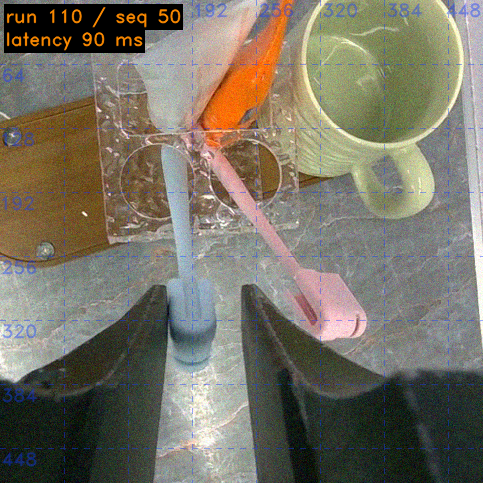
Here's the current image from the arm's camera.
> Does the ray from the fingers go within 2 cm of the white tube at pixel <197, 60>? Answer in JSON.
{"value": false}
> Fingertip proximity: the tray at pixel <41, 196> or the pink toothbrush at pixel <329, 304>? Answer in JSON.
{"value": "pink toothbrush"}
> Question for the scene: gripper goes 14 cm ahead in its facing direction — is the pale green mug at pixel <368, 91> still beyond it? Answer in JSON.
{"value": true}
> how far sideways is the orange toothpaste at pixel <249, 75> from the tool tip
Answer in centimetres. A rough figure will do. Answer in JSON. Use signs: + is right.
{"right_cm": 2}
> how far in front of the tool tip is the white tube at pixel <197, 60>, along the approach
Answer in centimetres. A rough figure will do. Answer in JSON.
{"value_cm": 7}
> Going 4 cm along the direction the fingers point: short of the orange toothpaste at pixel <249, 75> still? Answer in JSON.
{"value": true}
